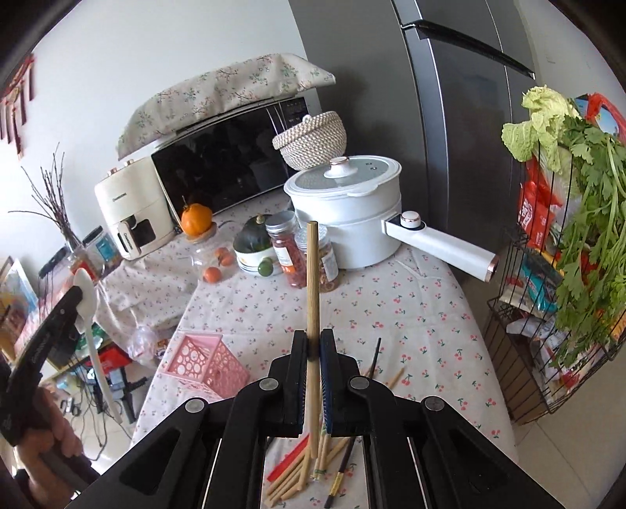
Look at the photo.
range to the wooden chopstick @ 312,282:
13.6 cm
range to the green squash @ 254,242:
51.4 cm
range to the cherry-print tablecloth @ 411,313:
37.2 cm
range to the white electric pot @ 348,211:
38.8 cm
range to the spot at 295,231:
41.8 cm
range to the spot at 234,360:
32.8 cm
